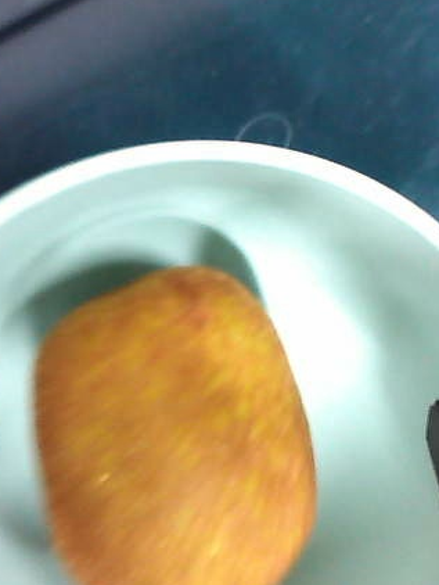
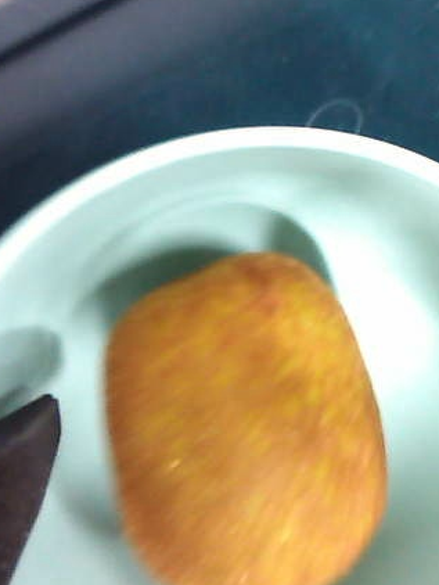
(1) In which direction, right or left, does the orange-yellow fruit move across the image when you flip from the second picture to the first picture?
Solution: left
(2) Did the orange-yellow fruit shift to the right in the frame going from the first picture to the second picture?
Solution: yes
